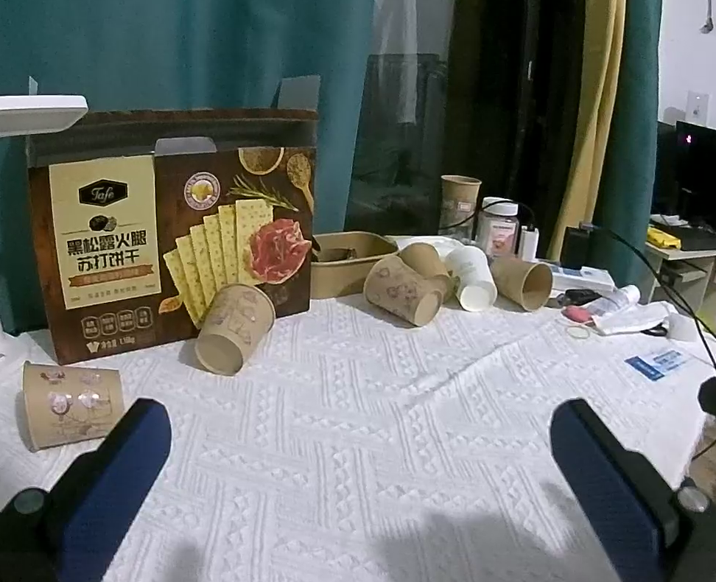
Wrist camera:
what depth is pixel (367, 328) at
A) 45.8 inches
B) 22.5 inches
B

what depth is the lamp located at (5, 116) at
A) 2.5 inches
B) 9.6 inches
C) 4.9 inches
B

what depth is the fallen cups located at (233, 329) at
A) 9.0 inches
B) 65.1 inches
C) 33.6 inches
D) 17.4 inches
D

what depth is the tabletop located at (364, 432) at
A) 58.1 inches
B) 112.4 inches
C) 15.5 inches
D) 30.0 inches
C

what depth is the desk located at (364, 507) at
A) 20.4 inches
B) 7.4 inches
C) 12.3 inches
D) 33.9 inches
C

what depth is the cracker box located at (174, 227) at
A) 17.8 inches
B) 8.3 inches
A

